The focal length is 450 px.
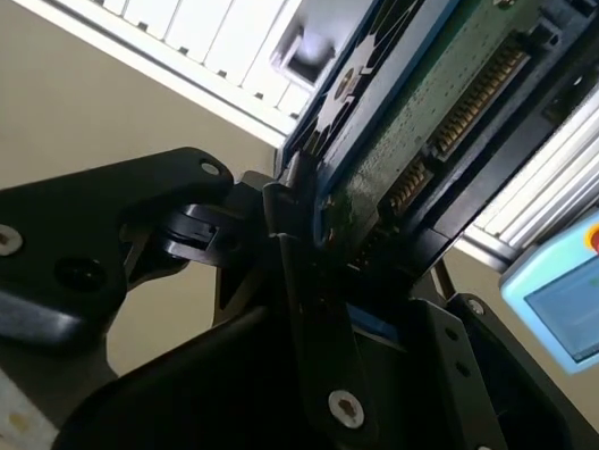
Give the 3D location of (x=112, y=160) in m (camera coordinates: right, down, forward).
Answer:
(-0.576, -0.199, 1.400)

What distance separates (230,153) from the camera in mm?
1361

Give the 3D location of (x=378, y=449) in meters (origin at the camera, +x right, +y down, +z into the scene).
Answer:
(0.013, 0.036, 0.072)

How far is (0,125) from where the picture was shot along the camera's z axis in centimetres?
135.8

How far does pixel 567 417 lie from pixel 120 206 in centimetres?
10.0

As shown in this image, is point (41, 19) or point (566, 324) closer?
point (566, 324)

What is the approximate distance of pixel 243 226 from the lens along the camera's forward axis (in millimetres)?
112

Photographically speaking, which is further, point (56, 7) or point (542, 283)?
point (542, 283)

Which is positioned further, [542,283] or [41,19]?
[41,19]

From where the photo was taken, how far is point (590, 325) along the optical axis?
1.772 ft

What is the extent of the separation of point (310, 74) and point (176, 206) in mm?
343

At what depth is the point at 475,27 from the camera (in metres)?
0.094

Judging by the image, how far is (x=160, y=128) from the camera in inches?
52.34

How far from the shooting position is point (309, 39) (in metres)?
0.399

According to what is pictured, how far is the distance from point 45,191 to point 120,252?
1.9 centimetres

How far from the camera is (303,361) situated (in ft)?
0.235

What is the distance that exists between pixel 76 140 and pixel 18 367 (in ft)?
4.845

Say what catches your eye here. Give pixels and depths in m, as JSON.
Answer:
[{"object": "disk", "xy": [431, 111], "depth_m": 0.100}]
